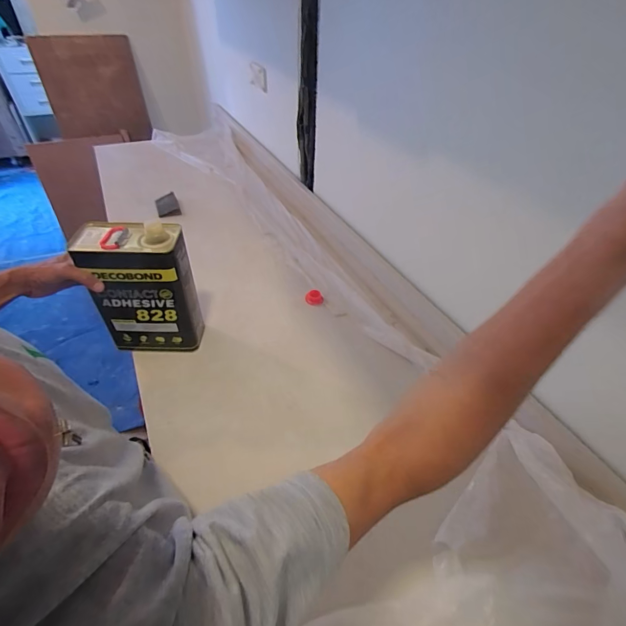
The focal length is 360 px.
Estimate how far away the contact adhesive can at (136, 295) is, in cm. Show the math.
Opposite edges: (68, 254), (188, 255)
Real span ≈ 22.6 cm
Apparent span = √((188 − 68)² + (255 − 254)²) = 120 px
Distance from the camera = focal length × real span / apparent span = 360 × 22.6 / 120 = 67.8 cm
